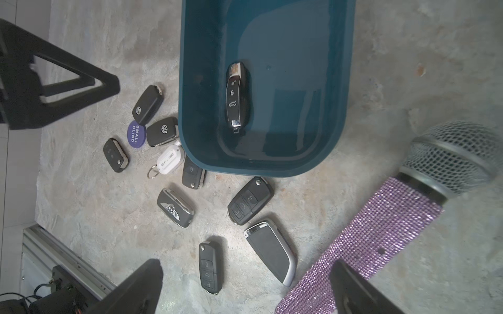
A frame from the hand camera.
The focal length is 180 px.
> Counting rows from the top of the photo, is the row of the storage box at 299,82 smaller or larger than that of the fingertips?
smaller
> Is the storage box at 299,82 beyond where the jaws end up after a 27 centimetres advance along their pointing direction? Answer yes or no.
no
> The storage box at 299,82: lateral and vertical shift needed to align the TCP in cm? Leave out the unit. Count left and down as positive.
(-6.3, -7.6)
